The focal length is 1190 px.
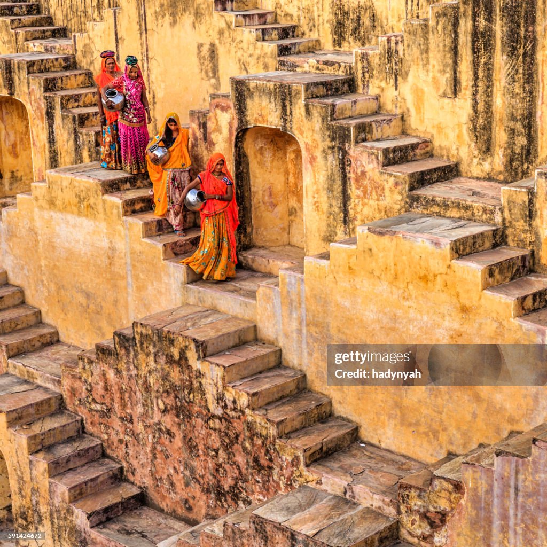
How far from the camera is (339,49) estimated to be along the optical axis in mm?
13539

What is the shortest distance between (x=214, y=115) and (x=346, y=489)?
188 inches

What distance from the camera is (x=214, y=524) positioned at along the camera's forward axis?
432 inches

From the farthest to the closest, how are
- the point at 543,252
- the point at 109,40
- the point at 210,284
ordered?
the point at 109,40 → the point at 210,284 → the point at 543,252

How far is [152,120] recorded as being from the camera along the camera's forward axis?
601 inches

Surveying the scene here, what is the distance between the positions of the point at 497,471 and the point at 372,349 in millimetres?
2442

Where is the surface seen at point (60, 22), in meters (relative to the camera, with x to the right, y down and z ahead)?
(-3.08, -3.63, 17.17)

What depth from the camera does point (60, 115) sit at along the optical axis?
15.4 metres

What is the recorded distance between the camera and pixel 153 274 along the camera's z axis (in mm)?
13445

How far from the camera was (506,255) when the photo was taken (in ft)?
34.7

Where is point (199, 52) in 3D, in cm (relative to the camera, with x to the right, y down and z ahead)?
(-89, -267, 1438)

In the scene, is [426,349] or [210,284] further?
[210,284]

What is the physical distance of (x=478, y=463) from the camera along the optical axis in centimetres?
912

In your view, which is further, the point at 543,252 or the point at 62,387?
the point at 62,387

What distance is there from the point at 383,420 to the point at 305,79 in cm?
372

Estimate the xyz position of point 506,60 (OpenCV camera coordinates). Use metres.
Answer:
(2.22, -2.03, 11.31)

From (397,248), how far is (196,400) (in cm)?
277

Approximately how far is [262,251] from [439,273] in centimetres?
354

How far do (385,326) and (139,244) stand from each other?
3.66 meters

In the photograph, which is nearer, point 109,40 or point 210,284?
point 210,284

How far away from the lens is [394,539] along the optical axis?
1020 centimetres

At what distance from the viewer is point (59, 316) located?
49.5 ft

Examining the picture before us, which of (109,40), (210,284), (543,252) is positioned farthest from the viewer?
(109,40)
